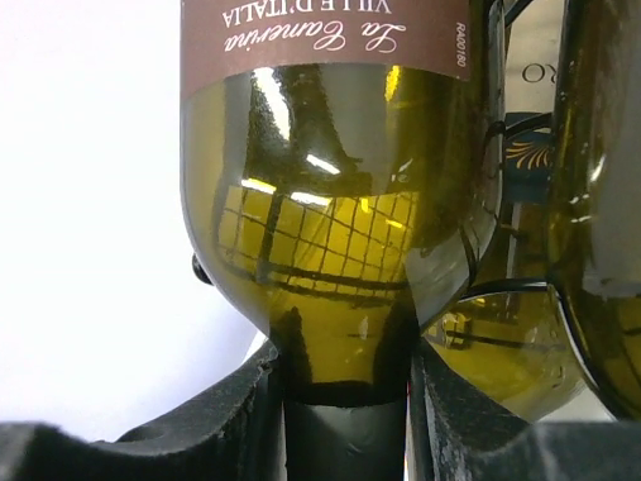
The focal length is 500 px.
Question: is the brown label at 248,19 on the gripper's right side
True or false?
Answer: false

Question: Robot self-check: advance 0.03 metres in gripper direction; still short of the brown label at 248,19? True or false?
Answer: false

